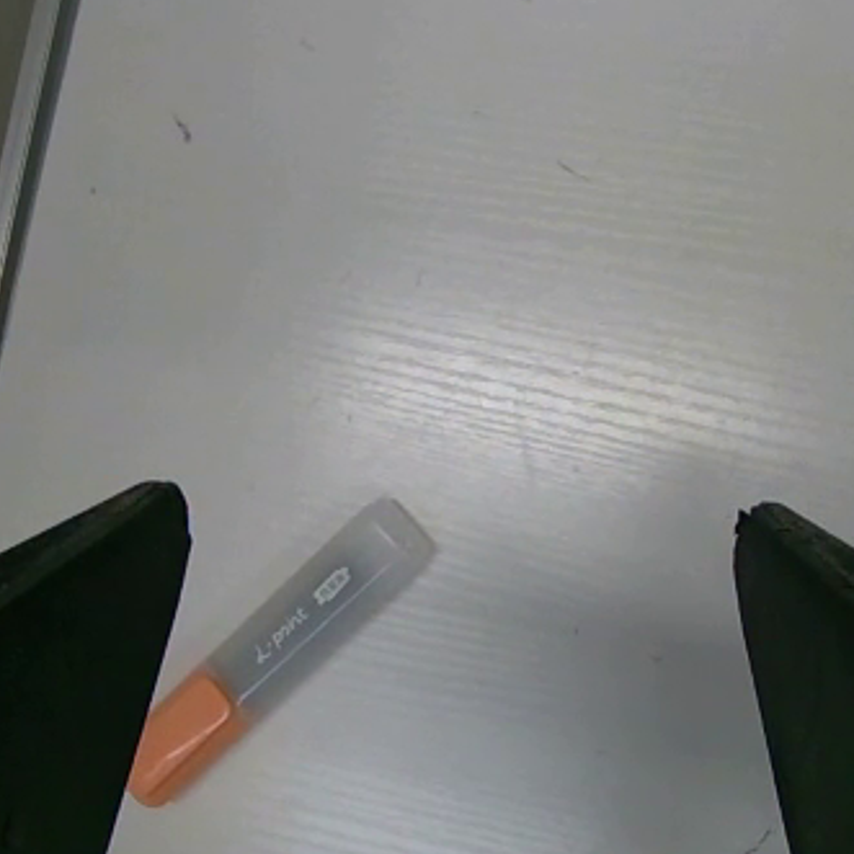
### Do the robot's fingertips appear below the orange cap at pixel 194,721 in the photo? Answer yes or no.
no

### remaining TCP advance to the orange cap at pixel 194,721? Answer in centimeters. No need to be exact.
3 centimeters

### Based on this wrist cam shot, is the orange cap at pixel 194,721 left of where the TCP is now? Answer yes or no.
yes

